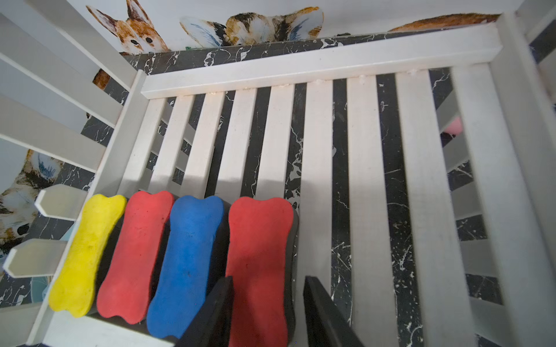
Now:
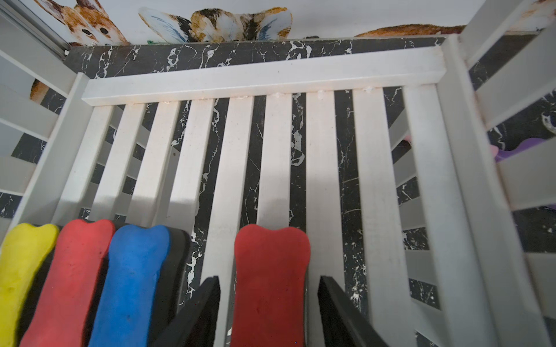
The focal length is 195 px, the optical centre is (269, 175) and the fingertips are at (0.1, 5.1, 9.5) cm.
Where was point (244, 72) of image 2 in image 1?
[286, 61]
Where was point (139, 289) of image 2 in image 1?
[198, 250]
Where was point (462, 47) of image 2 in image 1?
[520, 21]
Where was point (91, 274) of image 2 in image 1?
[155, 236]
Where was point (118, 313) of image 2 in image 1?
[179, 270]
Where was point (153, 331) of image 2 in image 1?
[209, 285]
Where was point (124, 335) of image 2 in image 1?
[186, 288]
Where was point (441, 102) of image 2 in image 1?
[496, 80]
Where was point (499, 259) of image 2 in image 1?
out of view
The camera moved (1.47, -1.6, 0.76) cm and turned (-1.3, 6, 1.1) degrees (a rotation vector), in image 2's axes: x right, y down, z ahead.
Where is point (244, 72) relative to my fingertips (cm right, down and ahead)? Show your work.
Match in image 1: (286, 61)
Lens distortion: small
Corrected for the turn = (286, 61) rotated by (1.3, -6, -1.1) degrees = (263, 55)
Shift in x = 263 - 244 = 19 px
Pixels from centre = 263 - 269 = -6 px
Depth = (focal length × move right - pixels from centre × move ahead) / shift = (195 × 1.47 - (-6) × 0.76) / 19 = (286.65 - (-4.56)) / 19 = 291.21 / 19 = 15.3 cm
Right of the camera ≈ -2.0 cm
Down from the camera ≈ -7.6 cm
Offset = (right, down, depth) - fingertips = (-2.0, -7.6, 15.3) - (0.1, 5.1, 9.5) = (-2.1, -12.7, 5.8) cm
Between the fingers? no
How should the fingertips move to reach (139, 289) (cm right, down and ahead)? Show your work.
Match in image 1: (198, 250)
Lens distortion: small
Corrected for the turn = (198, 250) rotated by (1.3, -6, -1.1) degrees = (176, 250)
Shift in y = 250 - 289 = -39 px
Pixels from centre = 250 - 175 = 75 px
Depth = (focal length × move down - pixels from centre × move ahead) / shift = (195 × (-1.6) - 75 × 0.76) / (-39) = (-312 - 57) / (-39) = -369 / (-39) = 9.5 cm
Right of the camera ≈ -6.3 cm
Down from the camera ≈ 5.2 cm
Offset = (right, down, depth) - fingertips = (-6.3, 5.2, 9.5) - (0.1, 5.1, 9.5) = (-6.4, 0.1, 0.0) cm
Between the fingers? no
